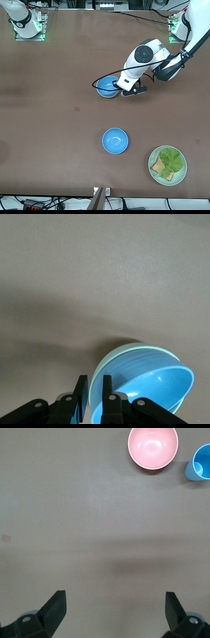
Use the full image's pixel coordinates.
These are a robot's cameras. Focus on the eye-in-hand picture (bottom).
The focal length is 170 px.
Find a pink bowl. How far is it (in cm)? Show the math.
Position in the image: (152, 446)
Edges: (128, 448), (177, 448)
Apparent size = 177 − 128 = 49 px
Physical size ≈ 13.4 cm
Distance from the camera = focal length × physical size / apparent size = 170 × 13.4 / 49 = 46.5 cm
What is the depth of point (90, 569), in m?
0.56
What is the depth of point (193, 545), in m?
0.54
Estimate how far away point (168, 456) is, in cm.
47.8
